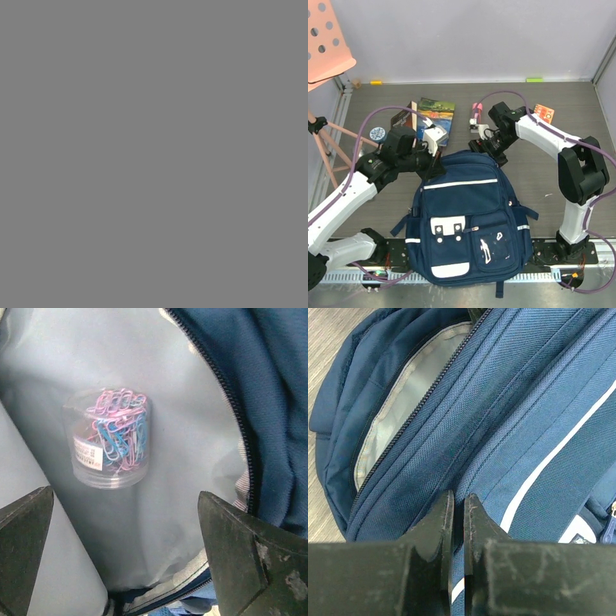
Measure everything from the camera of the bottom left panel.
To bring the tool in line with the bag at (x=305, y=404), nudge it right.
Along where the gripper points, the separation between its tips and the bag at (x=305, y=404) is 0.6 cm.
